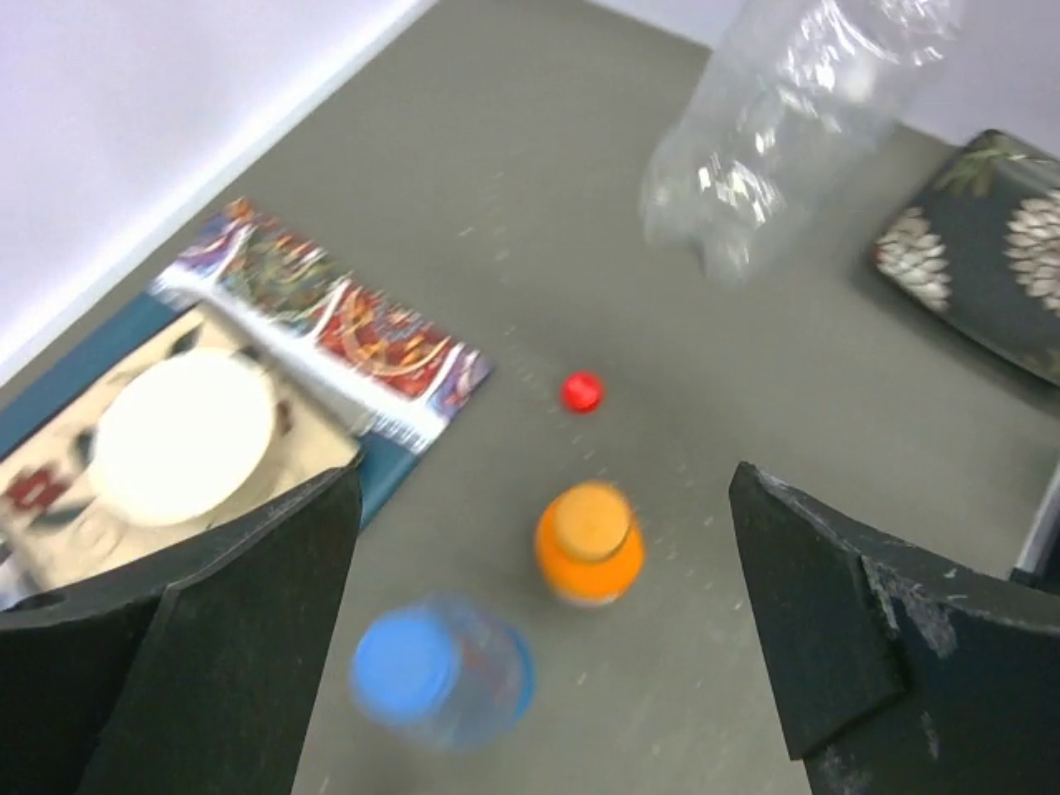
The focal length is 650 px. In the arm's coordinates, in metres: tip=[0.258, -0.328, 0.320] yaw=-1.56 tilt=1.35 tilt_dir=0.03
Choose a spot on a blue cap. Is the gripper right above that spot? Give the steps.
Blue cap: pixel (406, 658)
Spot straight below the gripper: (578, 646)
Gap right in the image ≈ -0.050 m
Gap up in the image ≈ -0.030 m
Image right, in the arm's axes = (cos(yaw), sin(yaw)) = (cos(-1.56), sin(-1.56)) = (0.011, -1.000)
Image up, in the arm's axes = (-sin(yaw), cos(yaw)) = (1.000, 0.011)
Move = gap right * image right + gap up * image up = -0.050 * (0.011, -1.000) + (-0.030) * (1.000, 0.011) = (-0.031, 0.050) m
Target = tip + move = (0.258, -0.328) + (-0.031, 0.050) = (0.227, -0.278) m
Distance to move = sqrt((-0.031)^2 + 0.050^2) = 0.059 m
Lined up (within 0.02 m)? 0.059 >= 0.02, so no
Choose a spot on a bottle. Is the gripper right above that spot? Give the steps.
Bottle: pixel (439, 669)
Spot straight below the gripper: (578, 646)
Gap right in the image ≈ -0.039 m
Gap up in the image ≈ -0.034 m
Image right, in the arm's axes = (cos(yaw), sin(yaw)) = (cos(-1.56), sin(-1.56)) = (0.011, -1.000)
Image up, in the arm's axes = (-sin(yaw), cos(yaw)) = (1.000, 0.011)
Move = gap right * image right + gap up * image up = -0.039 * (0.011, -1.000) + (-0.034) * (1.000, 0.011) = (-0.034, 0.039) m
Target = tip + move = (0.258, -0.328) + (-0.034, 0.039) = (0.224, -0.289) m
Distance to move = sqrt((-0.034)^2 + 0.039^2) = 0.052 m
Lined up (within 0.02 m)? 0.052 >= 0.02, so no
